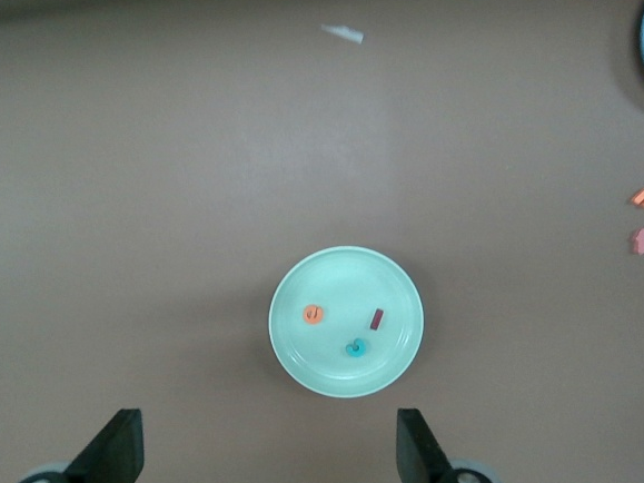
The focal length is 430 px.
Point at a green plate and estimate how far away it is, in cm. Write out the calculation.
Position in the image: (350, 283)
Edge pixels: (269, 322), (423, 322)
Span in pixels = 423 - 269 = 154 px
True span ≈ 19.6 cm
Depth = focal length × true span / span in pixels = 430 × 19.6 / 154 = 54.7 cm
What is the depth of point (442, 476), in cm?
11.1
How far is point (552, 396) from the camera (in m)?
0.584
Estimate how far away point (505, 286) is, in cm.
56.8
